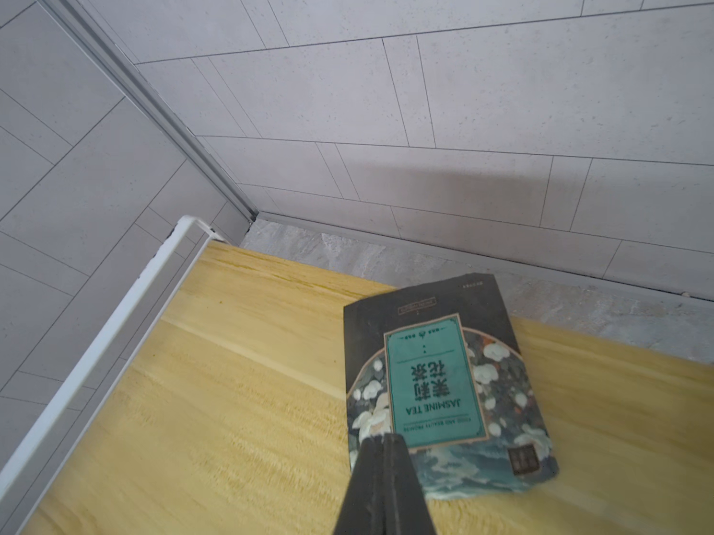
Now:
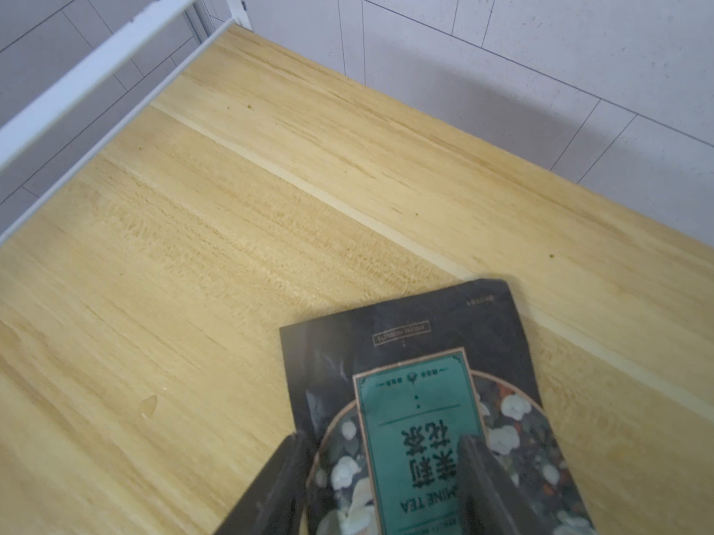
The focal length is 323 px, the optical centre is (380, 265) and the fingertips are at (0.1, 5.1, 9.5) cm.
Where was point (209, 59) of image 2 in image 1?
[196, 272]
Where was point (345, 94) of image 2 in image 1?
[283, 273]
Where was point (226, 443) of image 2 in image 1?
out of view
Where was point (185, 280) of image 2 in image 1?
[180, 455]
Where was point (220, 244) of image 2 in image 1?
[202, 420]
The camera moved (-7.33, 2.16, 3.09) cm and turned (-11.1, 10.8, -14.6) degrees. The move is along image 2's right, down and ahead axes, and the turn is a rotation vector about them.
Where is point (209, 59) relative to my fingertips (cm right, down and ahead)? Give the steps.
In image 1: (196, 272)
Lens distortion: small
Without the rotation = (196, 272) rotated by (11.1, -10.8, 14.6) degrees = (111, 142)
Disparity in x = 111 - 209 = -98 px
Pixels from centre = 111 - 380 = -269 px
Depth = (focal length * move right - pixels from centre * move ahead) / disparity = (323 * (-7.33) - (-269) * 3.09) / (-98) = (-2367.59 - (-831.21)) / (-98) = -1536.38 / (-98) = 15.7 cm
Right of the camera: about -8.3 cm
Down from the camera: about -9.4 cm
Offset = (right, down, depth) - fingertips = (-8.3, -9.4, 15.7) - (0.1, 5.1, 9.5) = (-8.4, -14.5, 6.2) cm
Between the fingers? no
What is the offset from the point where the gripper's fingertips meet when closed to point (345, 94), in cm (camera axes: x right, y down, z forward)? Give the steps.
In image 1: (283, 273)
Lens distortion: small
Without the rotation = (283, 273) rotated by (11.1, -10.8, 14.6) degrees = (219, 173)
Disparity in x = 219 - 345 = -126 px
Pixels from centre = 219 - 380 = -161 px
Depth = (focal length * move right - pixels from centre * move ahead) / disparity = (323 * (-7.33) - (-161) * 3.09) / (-126) = (-2367.59 - (-497.49)) / (-126) = -1870.1 / (-126) = 14.8 cm
Right of the camera: about -1.6 cm
Down from the camera: about -7.3 cm
Offset = (right, down, depth) - fingertips = (-1.6, -7.3, 14.8) - (0.1, 5.1, 9.5) = (-1.7, -12.4, 5.3) cm
Between the fingers? no
